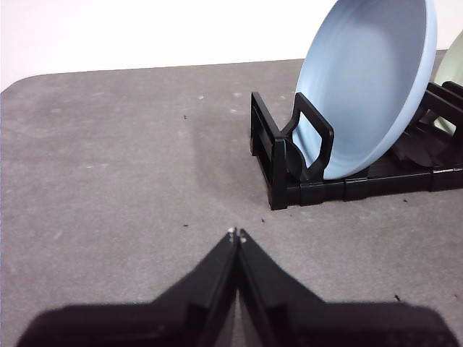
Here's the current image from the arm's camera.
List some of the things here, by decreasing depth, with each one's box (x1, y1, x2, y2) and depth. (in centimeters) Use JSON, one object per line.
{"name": "black dish rack", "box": [250, 82, 463, 210], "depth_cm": 35.3}
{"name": "light blue plate", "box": [293, 0, 437, 179], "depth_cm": 32.9}

